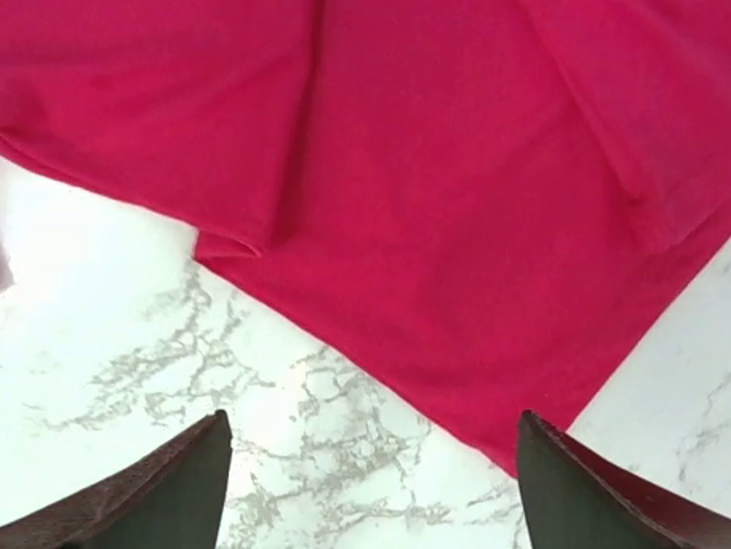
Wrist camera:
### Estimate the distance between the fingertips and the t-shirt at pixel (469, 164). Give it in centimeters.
roughly 16.4 centimeters

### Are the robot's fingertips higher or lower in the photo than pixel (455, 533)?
higher

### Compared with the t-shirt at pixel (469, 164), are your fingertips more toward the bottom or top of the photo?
bottom

